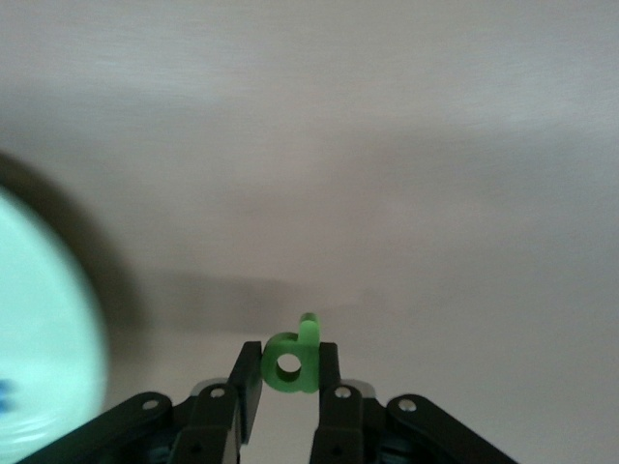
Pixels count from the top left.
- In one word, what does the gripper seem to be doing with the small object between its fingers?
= Holding
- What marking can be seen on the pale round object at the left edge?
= a blurry blue spot
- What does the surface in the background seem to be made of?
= It seems to be made of brushed metal.
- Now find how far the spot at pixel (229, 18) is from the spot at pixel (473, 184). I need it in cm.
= 13
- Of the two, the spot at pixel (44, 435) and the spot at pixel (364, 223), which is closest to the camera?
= spot at pixel (364, 223)
